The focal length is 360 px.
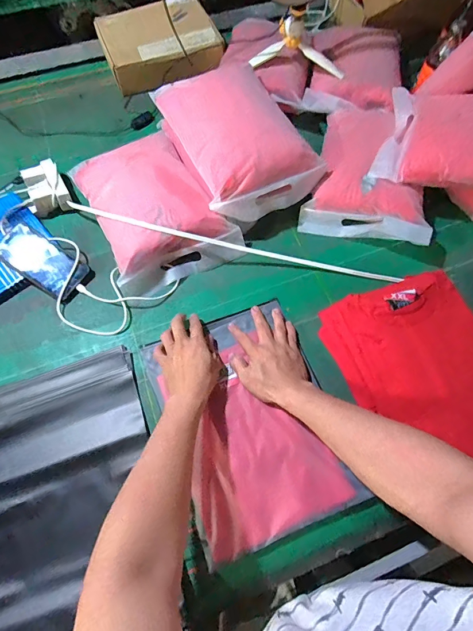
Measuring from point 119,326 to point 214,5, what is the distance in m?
1.20

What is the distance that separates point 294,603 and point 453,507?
0.22 m

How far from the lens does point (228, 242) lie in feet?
2.19

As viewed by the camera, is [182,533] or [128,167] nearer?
[182,533]

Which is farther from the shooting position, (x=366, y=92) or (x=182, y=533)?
(x=366, y=92)

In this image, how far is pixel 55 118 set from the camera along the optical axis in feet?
2.74

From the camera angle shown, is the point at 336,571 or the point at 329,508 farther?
the point at 336,571

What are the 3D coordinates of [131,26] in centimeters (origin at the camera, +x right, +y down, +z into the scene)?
(-24.2, -66.3, 83.2)

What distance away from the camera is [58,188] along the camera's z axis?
0.70 meters

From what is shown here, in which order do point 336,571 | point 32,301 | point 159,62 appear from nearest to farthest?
point 336,571
point 32,301
point 159,62

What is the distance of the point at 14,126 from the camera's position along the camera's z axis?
82.5cm

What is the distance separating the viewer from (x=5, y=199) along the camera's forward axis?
693 mm

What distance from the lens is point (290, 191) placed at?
26.54 inches

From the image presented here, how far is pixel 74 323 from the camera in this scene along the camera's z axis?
630mm

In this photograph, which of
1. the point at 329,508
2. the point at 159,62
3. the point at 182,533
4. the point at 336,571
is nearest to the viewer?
the point at 182,533

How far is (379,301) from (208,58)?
2.297ft

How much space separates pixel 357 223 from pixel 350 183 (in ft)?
0.25

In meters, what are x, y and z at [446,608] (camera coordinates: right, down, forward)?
(0.165, 0.230, 0.285)

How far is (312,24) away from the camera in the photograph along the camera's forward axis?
963mm

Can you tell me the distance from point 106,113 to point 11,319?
0.53 m

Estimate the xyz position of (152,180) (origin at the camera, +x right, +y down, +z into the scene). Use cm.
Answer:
(-15.2, -24.3, 65.3)

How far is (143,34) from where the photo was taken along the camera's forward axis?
0.82 m

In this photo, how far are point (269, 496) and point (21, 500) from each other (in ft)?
1.18
